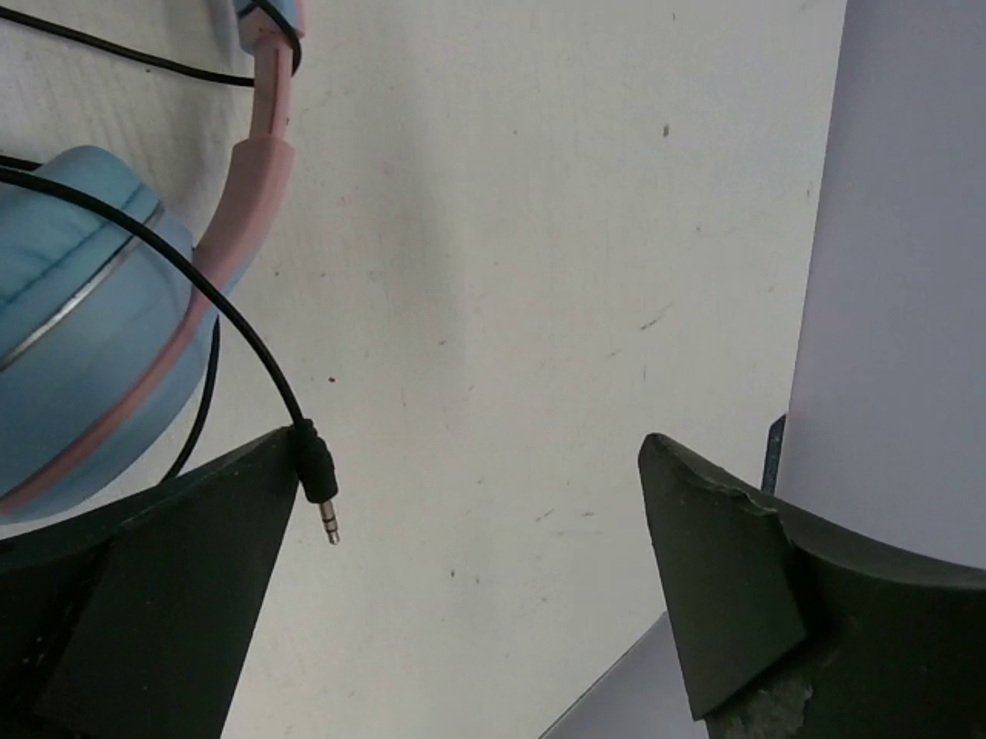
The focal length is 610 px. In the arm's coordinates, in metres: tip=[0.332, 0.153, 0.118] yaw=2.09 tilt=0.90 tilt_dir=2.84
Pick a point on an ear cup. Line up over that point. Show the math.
Ear cup: pixel (77, 293)
Spot straight below the gripper: (286, 356)
Offset right in the image ≈ -0.069 m
Offset up in the image ≈ 0.042 m
Image right, in the arm's axes = (cos(yaw), sin(yaw)) = (cos(2.09), sin(2.09)) = (-0.496, 0.868)
Image up, in the arm's axes = (-sin(yaw), cos(yaw)) = (-0.868, -0.496)
Move = offset right × image right + offset up × image up = -0.069 × (-0.496, 0.868) + 0.042 × (-0.868, -0.496) = (-0.002, -0.081) m
Goal = tip + move = (0.332, 0.153) + (-0.002, -0.081) = (0.330, 0.072) m
Distance to move = √((-0.002)² + (-0.081)²) = 0.081 m
Lined up already (within 0.02 m)? 0.081 ≥ 0.02, so no
